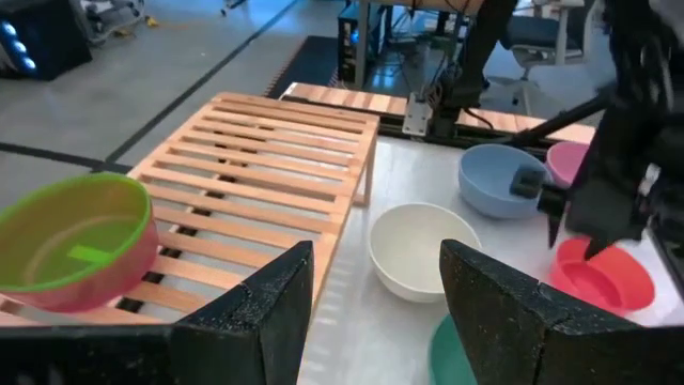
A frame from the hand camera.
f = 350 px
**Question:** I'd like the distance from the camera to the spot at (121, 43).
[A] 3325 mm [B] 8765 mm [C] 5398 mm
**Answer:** A

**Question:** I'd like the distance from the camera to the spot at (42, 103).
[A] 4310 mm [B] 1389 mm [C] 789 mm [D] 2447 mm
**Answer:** D

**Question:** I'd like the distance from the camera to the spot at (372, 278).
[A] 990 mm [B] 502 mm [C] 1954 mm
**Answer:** B

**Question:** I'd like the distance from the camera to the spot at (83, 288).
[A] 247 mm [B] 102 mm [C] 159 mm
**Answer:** A

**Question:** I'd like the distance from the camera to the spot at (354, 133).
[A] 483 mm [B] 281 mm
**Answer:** A

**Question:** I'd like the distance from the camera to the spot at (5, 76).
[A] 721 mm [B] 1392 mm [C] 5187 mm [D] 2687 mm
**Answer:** D

